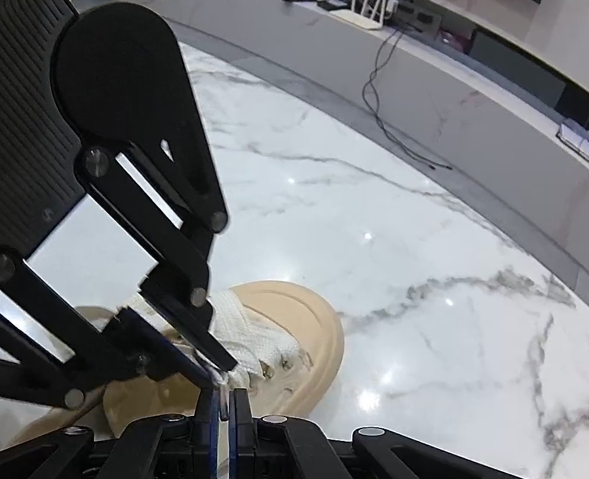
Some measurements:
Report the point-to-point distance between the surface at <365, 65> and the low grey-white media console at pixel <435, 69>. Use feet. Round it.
about 1 foot
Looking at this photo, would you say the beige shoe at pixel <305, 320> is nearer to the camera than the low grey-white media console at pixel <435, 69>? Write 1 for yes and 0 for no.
1
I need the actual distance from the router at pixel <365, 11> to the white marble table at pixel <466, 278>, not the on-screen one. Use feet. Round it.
about 5 feet
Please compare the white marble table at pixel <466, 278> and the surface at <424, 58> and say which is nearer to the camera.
the white marble table at pixel <466, 278>
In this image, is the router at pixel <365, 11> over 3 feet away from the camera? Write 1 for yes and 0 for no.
1
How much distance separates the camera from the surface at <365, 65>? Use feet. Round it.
about 5 feet
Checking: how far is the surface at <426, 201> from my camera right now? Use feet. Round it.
about 2 feet
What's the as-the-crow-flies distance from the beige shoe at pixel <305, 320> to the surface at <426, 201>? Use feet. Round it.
about 1 foot
